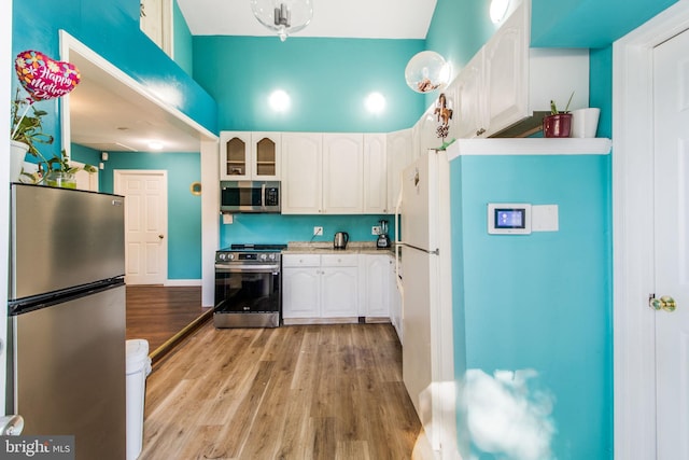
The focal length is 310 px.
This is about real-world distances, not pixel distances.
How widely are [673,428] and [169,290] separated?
5853 millimetres

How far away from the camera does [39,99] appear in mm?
1076

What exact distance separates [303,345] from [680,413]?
263 centimetres

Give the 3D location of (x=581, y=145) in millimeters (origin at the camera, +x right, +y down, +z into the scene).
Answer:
(1083, -383, 1423)

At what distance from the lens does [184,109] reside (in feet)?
10.7

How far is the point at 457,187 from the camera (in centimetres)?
150

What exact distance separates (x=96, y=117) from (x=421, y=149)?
3857 millimetres

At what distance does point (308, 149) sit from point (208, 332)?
245 centimetres

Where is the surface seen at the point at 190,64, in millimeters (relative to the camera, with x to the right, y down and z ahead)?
(-2025, -2173, 4086)

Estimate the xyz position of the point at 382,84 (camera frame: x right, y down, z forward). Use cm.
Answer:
(52, -197, 423)

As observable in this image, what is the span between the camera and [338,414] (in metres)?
2.02

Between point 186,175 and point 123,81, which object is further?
point 186,175

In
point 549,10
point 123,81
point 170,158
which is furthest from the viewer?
point 170,158

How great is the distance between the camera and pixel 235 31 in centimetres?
408

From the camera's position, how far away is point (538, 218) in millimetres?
1438

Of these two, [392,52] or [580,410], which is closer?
[580,410]

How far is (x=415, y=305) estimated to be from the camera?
6.50 feet

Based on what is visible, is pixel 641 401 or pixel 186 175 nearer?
pixel 641 401

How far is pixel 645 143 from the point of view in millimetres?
1335

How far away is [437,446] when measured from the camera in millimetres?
1662

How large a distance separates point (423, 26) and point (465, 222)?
12.0 ft

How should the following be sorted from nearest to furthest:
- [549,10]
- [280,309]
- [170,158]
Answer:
[549,10] < [280,309] < [170,158]

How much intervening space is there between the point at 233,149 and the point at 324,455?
11.2 feet
